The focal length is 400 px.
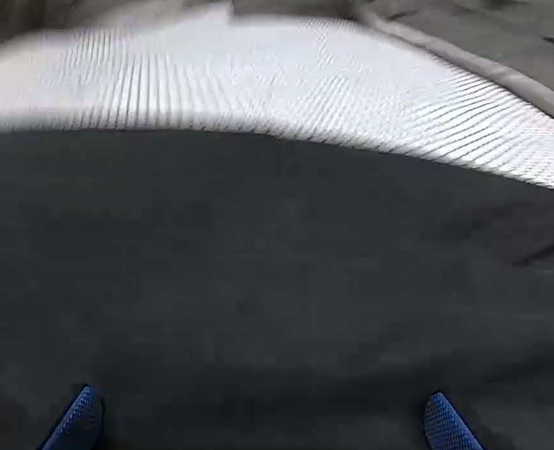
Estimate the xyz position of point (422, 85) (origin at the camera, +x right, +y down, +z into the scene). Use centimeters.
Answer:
(15.0, -14.8, 37.7)

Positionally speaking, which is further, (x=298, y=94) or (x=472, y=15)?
(x=472, y=15)

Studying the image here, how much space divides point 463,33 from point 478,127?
26.4cm

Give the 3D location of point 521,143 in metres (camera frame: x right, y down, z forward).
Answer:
(0.219, -0.080, 0.308)

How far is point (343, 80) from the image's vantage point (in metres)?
0.364

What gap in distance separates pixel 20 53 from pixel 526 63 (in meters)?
0.717

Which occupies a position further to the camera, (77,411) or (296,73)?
(296,73)

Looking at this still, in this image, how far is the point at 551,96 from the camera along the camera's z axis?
1.264 ft

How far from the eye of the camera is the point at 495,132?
31.6cm

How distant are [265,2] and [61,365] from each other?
620 millimetres

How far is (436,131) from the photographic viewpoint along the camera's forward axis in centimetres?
30.2

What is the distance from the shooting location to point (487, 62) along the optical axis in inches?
17.17

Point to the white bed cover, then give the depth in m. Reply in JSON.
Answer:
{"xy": [245, 70], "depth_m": 0.373}

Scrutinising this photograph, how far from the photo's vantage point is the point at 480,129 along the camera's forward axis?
317mm

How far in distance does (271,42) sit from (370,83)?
0.153 m

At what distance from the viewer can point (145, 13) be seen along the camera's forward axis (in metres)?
0.588

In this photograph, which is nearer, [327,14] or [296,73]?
[296,73]

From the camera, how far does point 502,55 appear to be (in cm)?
44.0
